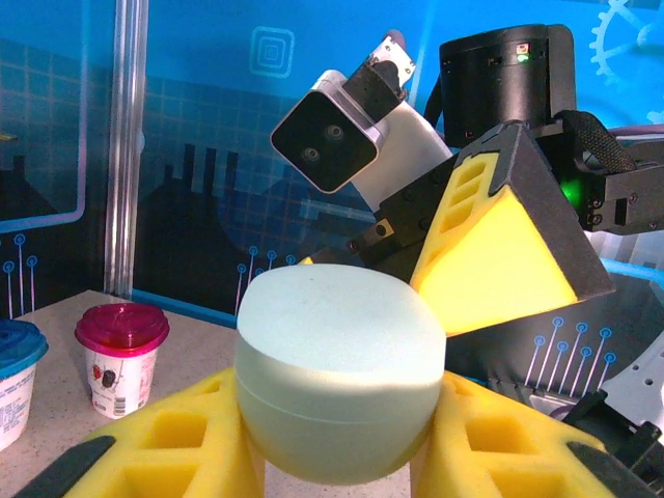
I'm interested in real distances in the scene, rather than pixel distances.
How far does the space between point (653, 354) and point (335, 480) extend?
1.330ft

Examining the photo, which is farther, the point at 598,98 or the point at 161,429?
the point at 598,98

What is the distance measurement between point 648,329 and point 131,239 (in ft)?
3.04

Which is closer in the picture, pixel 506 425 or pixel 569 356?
pixel 506 425

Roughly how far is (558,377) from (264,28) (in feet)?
2.52

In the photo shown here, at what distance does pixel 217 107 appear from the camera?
0.71 metres

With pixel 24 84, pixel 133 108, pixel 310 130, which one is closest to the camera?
pixel 310 130

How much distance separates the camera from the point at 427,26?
0.61 m

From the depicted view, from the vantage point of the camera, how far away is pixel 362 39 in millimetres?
638

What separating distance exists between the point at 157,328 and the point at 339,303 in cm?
43.2

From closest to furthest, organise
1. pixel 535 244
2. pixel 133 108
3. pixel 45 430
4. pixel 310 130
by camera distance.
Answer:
pixel 535 244, pixel 310 130, pixel 45 430, pixel 133 108

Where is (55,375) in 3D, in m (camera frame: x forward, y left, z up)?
(0.510, 0.353, -0.162)

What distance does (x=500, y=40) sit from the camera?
200mm

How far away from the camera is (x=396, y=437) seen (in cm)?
6.8

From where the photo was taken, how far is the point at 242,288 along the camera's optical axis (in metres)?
0.77

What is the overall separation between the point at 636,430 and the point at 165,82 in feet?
2.67

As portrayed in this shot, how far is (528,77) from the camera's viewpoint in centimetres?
20.7

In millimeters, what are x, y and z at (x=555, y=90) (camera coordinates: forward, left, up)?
(221, -124, 87)

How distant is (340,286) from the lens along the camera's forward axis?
91 millimetres

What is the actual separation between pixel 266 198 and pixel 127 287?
0.35 m

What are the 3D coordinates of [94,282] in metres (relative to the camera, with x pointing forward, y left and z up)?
(0.775, 0.458, -0.066)

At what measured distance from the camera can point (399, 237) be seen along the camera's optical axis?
189 millimetres
